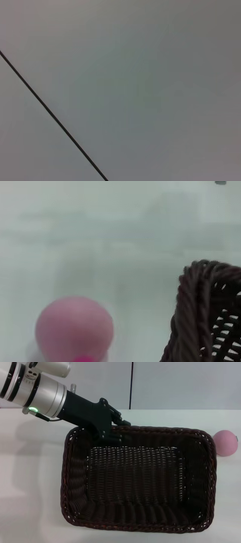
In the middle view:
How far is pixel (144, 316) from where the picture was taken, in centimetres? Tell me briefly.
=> The depth of pixel (144, 316) is 50.5 centimetres.
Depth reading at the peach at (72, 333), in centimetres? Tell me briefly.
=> Seen from the camera, the peach at (72, 333) lies at a depth of 40.8 centimetres.
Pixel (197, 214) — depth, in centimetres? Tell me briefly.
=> The estimated depth of pixel (197, 214) from the camera is 65.1 centimetres.
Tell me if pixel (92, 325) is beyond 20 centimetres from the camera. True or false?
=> true
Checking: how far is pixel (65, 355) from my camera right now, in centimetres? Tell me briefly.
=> Measured from the camera, pixel (65, 355) is 41.9 centimetres away.
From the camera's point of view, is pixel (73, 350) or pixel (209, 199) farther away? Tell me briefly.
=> Of the pair pixel (209, 199) and pixel (73, 350), the one farther out is pixel (209, 199).
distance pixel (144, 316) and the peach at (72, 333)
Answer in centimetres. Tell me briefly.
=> The peach at (72, 333) lies at a distance from pixel (144, 316) of about 11.4 centimetres.
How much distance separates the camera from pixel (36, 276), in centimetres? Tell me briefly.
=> In camera coordinates, pixel (36, 276) has a depth of 56.3 centimetres.
